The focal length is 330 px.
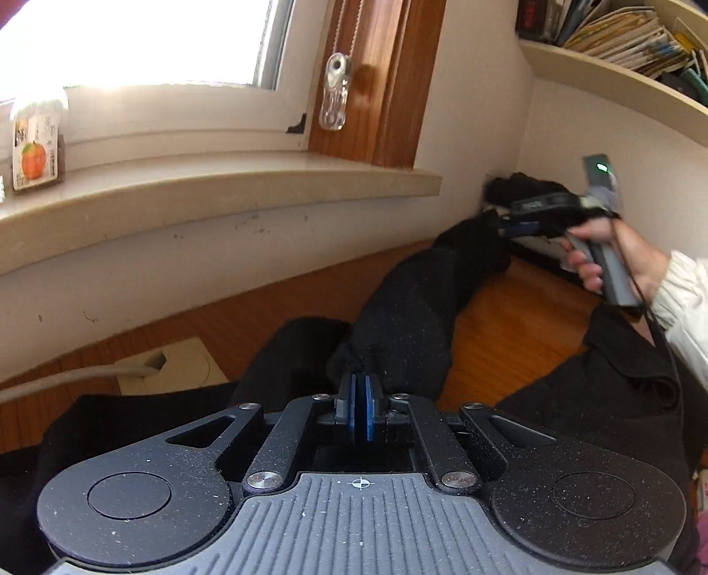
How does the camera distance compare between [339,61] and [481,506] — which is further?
[339,61]

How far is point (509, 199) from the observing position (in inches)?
25.77

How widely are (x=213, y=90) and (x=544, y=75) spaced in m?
0.848

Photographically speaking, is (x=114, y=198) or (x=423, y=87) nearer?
(x=114, y=198)

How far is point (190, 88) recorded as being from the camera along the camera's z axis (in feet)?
0.784

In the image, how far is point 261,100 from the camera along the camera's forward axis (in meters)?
0.307

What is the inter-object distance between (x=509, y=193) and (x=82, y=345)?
2.490 ft

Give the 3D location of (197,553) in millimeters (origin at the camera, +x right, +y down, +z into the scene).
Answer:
(-26, 40, 37)

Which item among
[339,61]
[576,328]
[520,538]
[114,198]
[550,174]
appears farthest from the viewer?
[550,174]

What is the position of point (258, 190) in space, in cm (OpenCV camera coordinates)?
(-7.0, -7.6, 20.9)

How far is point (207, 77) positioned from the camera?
0.871 feet

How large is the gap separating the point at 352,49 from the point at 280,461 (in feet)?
1.320

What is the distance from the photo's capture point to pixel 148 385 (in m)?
0.171

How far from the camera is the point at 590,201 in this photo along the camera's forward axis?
32.2 centimetres

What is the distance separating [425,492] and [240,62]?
41.0cm

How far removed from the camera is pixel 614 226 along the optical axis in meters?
0.311

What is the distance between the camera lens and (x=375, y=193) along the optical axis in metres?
0.313

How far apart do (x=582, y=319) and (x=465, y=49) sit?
1.470 feet

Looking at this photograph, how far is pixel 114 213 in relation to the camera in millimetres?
136

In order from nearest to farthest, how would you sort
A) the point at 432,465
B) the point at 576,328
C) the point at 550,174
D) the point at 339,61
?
the point at 432,465 → the point at 339,61 → the point at 576,328 → the point at 550,174

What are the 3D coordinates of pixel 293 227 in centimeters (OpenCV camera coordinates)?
(-6.5, -7.1, 30.5)

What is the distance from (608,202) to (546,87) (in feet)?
2.093

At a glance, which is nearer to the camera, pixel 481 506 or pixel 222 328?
pixel 481 506
